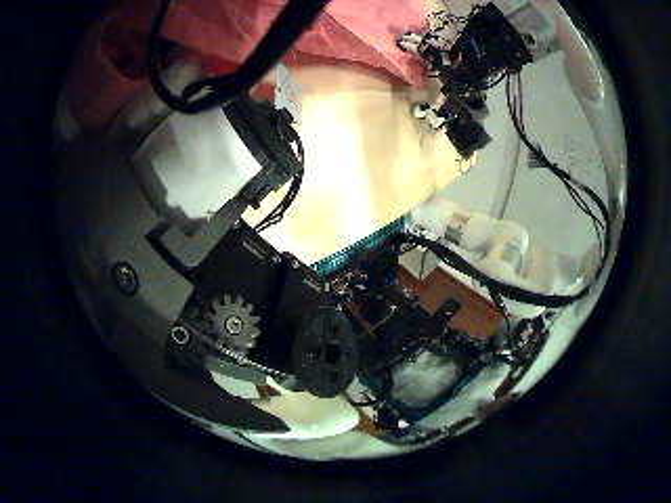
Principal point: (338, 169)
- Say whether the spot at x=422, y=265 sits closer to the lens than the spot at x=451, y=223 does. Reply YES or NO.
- NO
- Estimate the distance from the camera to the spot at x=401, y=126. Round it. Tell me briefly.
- 27cm or so.
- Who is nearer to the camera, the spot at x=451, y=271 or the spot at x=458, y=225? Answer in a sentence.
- The spot at x=458, y=225 is in front.
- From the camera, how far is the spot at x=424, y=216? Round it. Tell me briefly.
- 38cm or so.
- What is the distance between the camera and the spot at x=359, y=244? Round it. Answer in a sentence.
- The spot at x=359, y=244 sits about 37cm away.
